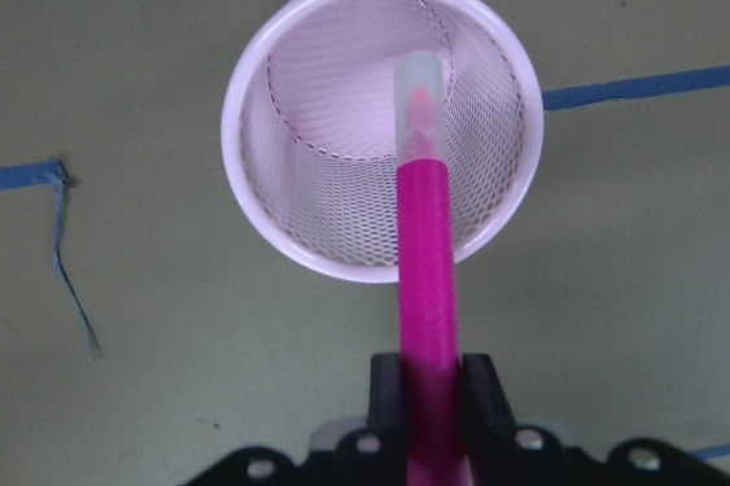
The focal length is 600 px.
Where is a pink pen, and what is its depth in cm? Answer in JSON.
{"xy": [437, 463], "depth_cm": 13.7}
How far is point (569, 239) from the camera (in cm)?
30.4
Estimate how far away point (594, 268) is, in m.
0.313
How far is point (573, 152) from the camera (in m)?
0.286
